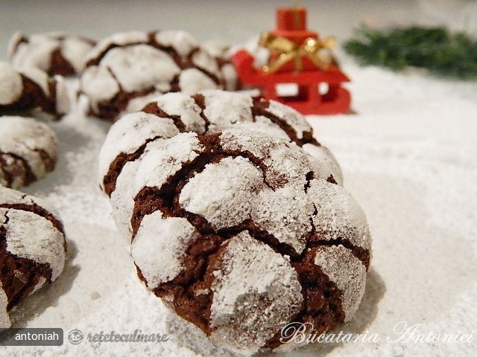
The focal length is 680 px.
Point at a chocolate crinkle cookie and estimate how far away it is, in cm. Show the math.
Pixel: (195, 121)
Endpoints: (99, 157), (302, 117)
Span in pixels = √((302 - 99)² + (157 - 117)²) = 207 px
Actual span ≈ 4.9 cm
Depth = focal length · actual span / span in pixels = 680 · 4.9 / 207 = 16.1 cm
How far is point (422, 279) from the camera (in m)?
0.154
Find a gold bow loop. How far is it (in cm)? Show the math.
Pixel: (296, 52)
Endpoints: (258, 44), (332, 57)
Span in pixels = √((332 - 258)² + (57 - 44)²) = 75 px
Actual span ≈ 2.6 cm
Depth = focal length · actual span / span in pixels = 680 · 2.6 / 75 = 23.6 cm
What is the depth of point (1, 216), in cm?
15.2
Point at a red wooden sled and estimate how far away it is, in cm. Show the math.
Pixel: (303, 84)
Endpoints: (236, 69), (349, 100)
Span in pixels = √((349 - 236)² + (100 - 69)²) = 117 px
Actual span ≈ 4.2 cm
Depth = focal length · actual span / span in pixels = 680 · 4.2 / 117 = 24.4 cm
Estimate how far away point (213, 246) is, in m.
0.134
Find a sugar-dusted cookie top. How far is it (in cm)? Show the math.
Pixel: (247, 236)
Endpoints: (133, 176), (361, 297)
Span in pixels = √((361 - 133)² + (297 - 176)²) = 258 px
Actual span ≈ 5.2 cm
Depth = focal length · actual span / span in pixels = 680 · 5.2 / 258 = 13.7 cm
